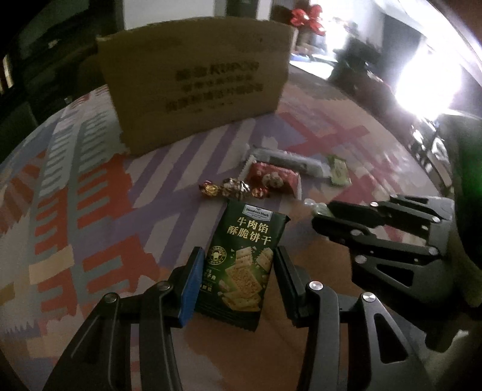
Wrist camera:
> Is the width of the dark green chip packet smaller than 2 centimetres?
No
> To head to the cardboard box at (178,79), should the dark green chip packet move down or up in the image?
Up
